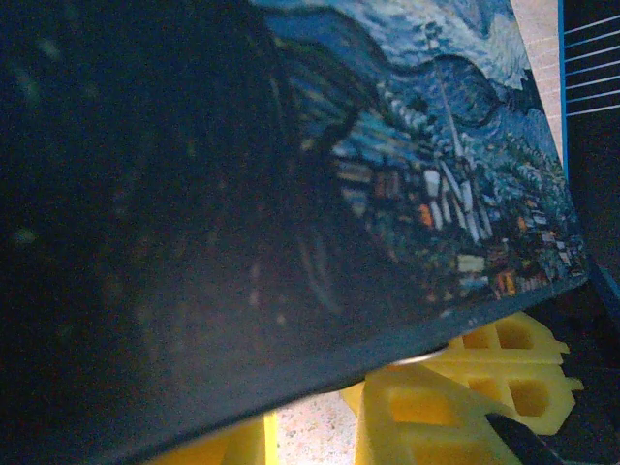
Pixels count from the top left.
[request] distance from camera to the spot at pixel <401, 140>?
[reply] 6.0 centimetres
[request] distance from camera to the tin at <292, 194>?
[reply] 4.4 centimetres
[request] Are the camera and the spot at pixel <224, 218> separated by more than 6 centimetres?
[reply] no
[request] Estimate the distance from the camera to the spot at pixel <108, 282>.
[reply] 3.1 centimetres
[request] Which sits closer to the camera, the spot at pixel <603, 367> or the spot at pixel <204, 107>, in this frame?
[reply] the spot at pixel <204, 107>
